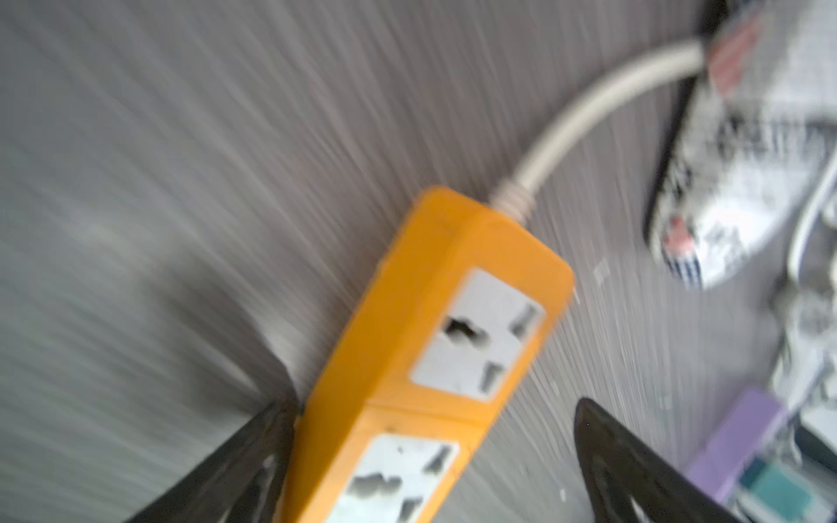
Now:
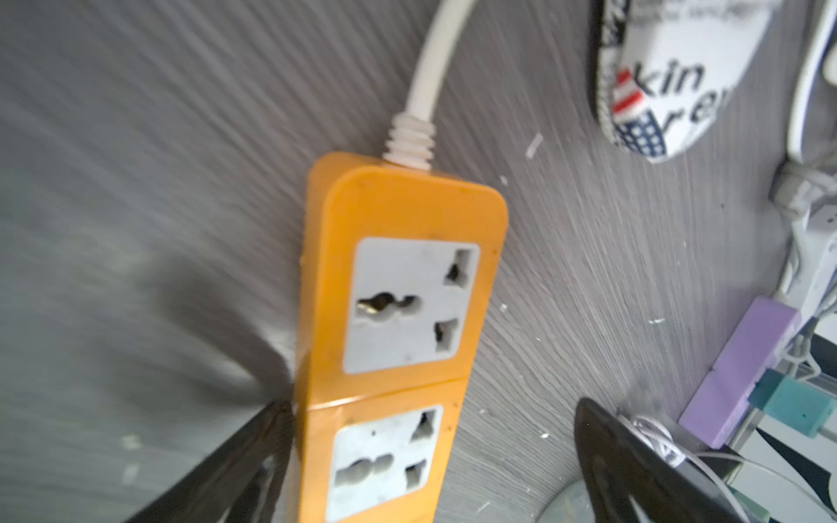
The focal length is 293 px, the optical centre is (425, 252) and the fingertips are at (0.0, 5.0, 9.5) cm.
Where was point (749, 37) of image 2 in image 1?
[771, 215]
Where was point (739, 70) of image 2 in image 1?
[763, 238]
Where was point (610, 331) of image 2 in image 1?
[627, 406]
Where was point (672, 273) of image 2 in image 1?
[684, 362]
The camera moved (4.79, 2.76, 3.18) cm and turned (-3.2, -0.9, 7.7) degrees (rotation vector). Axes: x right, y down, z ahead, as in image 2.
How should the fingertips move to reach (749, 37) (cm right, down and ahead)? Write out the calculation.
Match in image 1: (771, 215)
Lens distortion: small, but non-square pixels can throw off triangulation
Depth ~ 9.3 cm
Right of the camera ~ 10.3 cm
Down from the camera ~ -6.4 cm
From the fingertips = (right, down, depth) - fingertips = (10.3, -6.4, 9.3) - (0.0, 5.0, 9.5) = (10.3, -11.4, -0.2) cm
Between the fingers? no
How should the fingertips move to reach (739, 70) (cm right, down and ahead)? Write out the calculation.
Match in image 1: (763, 238)
Lens distortion: small, but non-square pixels can throw off triangulation
Depth ~ 9.9 cm
Right of the camera ~ 10.6 cm
Down from the camera ~ -5.8 cm
From the fingertips = (right, down, depth) - fingertips = (10.6, -5.8, 9.9) - (0.0, 5.0, 9.5) = (10.6, -10.8, 0.4) cm
Between the fingers? no
